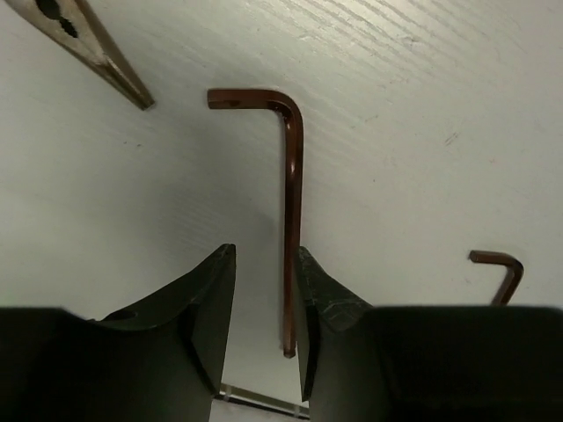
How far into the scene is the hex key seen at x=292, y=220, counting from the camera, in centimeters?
The camera sees the hex key seen at x=292, y=220 at a depth of 17.4 cm.
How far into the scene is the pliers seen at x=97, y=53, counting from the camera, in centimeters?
The camera sees the pliers seen at x=97, y=53 at a depth of 12.9 cm.
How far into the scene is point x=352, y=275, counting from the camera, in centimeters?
The camera sees point x=352, y=275 at a depth of 19.5 cm.
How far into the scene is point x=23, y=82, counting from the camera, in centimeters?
The camera sees point x=23, y=82 at a depth of 14.1 cm.
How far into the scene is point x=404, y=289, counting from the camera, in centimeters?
The camera sees point x=404, y=289 at a depth of 20.2 cm.
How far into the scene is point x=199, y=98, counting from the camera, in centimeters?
The camera sees point x=199, y=98 at a depth of 14.7 cm.
